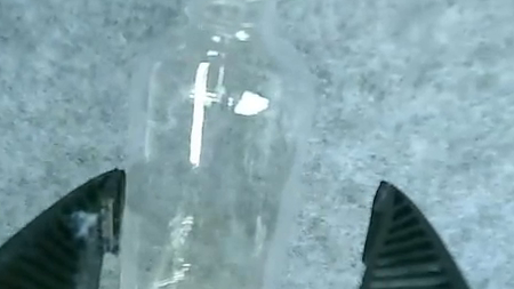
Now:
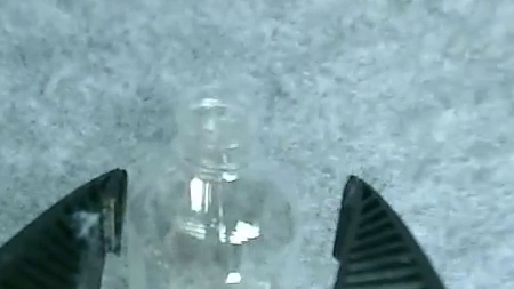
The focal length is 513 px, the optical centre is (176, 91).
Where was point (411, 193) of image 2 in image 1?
[412, 101]
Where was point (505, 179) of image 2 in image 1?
[510, 87]
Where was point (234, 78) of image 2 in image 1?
out of view
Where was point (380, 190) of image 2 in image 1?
[379, 97]
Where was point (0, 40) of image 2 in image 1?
out of view
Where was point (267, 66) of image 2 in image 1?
out of view
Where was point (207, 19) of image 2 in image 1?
out of view
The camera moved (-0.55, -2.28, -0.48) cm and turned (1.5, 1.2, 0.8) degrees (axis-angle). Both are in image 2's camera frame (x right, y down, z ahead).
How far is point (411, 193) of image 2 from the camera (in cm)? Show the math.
Match in image 1: (412, 101)
Lens distortion: small
Corrected for the turn = (412, 101) rotated by (-1.5, -1.2, -0.8) degrees = (399, 111)
Disparity in y = 111 − 193 = -82 px
Pixels from centre = 111 − 91 = 20 px
Depth = (focal length × move down − pixels from centre × move ahead) ÷ disparity = (513 × (-2.28) − 20 × (-0.48)) ÷ (-82) = (-1169.64 − (-9.6)) ÷ (-82) = -1160.04 ÷ (-82) = 14.1 cm
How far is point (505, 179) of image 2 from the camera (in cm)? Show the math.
Match in image 1: (510, 87)
Lens distortion: small
Corrected for the turn = (510, 87) rotated by (-1.5, -1.2, -0.8) degrees = (495, 96)
Disparity in y = 96 − 179 = -83 px
Pixels from centre = 96 − 91 = 5 px
Depth = (focal length × move down − pixels from centre × move ahead) ÷ disparity = (513 × (-2.28) − 5 × (-0.48)) ÷ (-83) = (-1169.64 − (-2.4)) ÷ (-83) = -1167.24 ÷ (-83) = 14.1 cm
